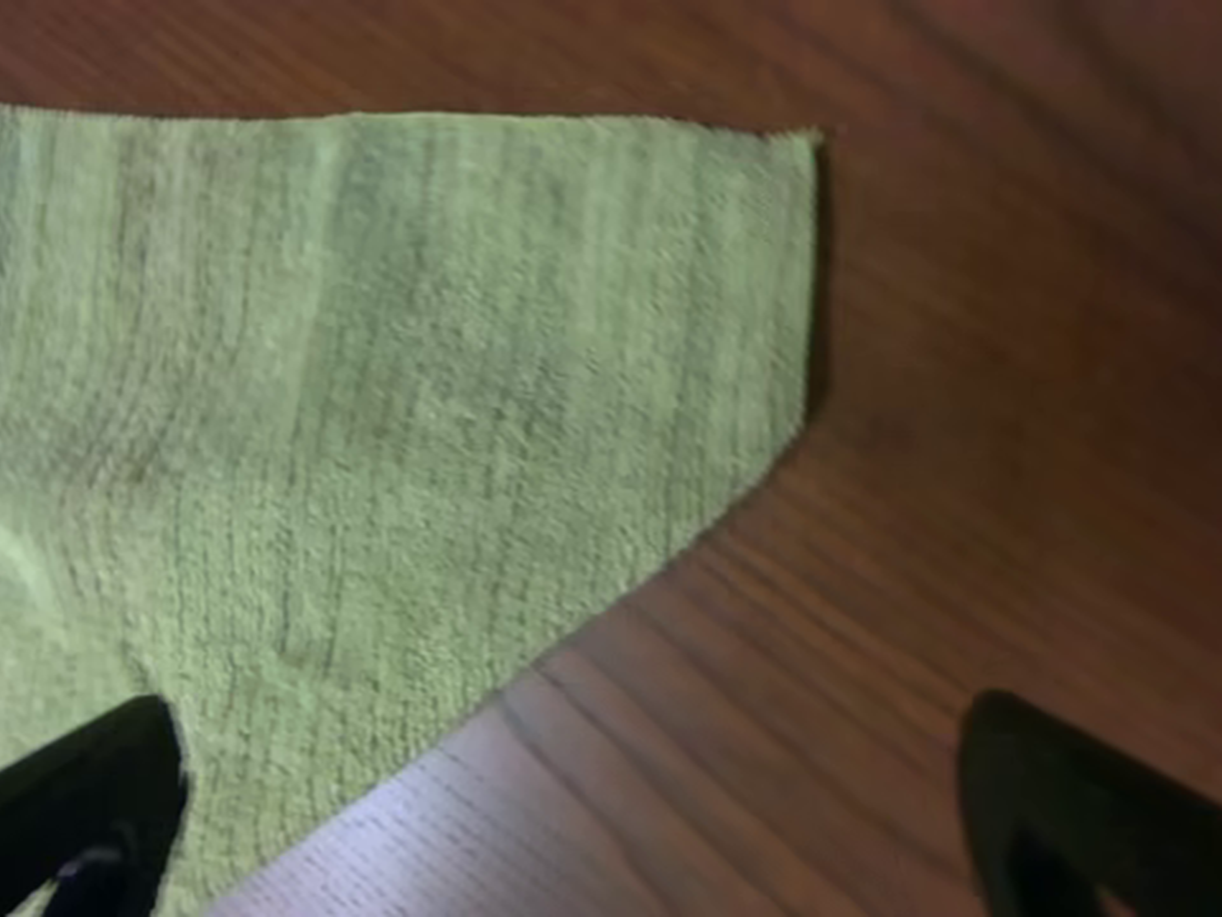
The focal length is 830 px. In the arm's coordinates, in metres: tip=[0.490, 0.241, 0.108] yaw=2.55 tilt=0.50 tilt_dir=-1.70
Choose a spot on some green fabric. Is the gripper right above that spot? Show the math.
Green fabric: pixel (314, 390)
Where the gripper would land: (665, 601)
Gap right in the image ≈ -0.097 m
Gap up in the image ≈ 0.053 m
Image right, in the arm's axes = (cos(yaw), sin(yaw)) = (cos(2.55), sin(2.55)) = (-0.830, 0.558)
Image up, in the arm's axes = (-sin(yaw), cos(yaw)) = (-0.558, -0.830)
Move = gap right · image right + gap up · image up = -0.097 · (-0.830, 0.558) + 0.053 · (-0.558, -0.830) = (0.051, -0.098) m
New position = tip + move = (0.490, 0.241) + (0.051, -0.098) = (0.541, 0.143) m
Length of the move = √(0.051² + (-0.098)²) = 0.110 m
Lined up (within 0.02 m)? 0.110 ≥ 0.02, so no
